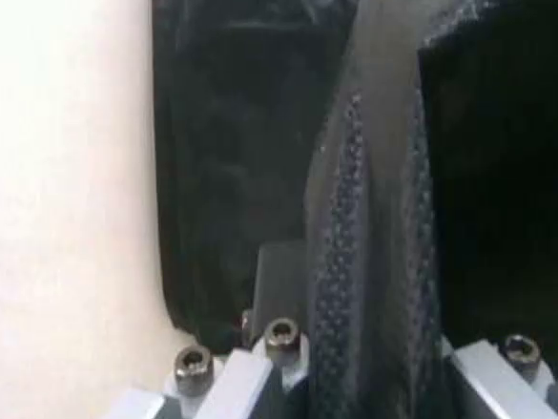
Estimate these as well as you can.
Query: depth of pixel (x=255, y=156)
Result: 32.8 centimeters.
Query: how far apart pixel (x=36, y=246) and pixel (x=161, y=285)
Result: 8.6 centimeters.
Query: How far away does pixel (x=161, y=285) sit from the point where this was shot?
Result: 34.9 centimeters.
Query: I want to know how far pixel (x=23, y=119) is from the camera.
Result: 30.4 centimeters.
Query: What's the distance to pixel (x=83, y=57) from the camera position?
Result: 30.8 centimeters.
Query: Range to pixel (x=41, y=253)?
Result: 32.1 centimeters.
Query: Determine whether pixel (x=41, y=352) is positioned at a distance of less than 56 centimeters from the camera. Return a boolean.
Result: True
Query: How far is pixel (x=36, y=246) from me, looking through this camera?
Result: 32.0 centimeters.
